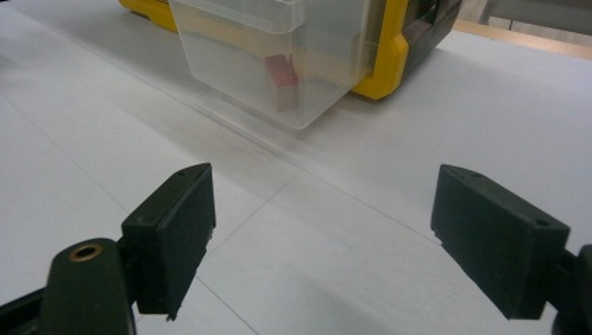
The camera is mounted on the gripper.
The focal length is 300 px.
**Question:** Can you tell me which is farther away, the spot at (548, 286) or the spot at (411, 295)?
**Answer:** spot at (411, 295)

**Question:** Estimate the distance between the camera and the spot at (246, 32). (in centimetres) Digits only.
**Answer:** 17.1

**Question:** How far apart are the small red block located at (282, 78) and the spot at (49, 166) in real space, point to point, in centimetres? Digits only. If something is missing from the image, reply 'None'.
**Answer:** 17.4

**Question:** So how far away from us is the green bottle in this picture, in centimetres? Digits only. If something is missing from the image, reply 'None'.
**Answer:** None

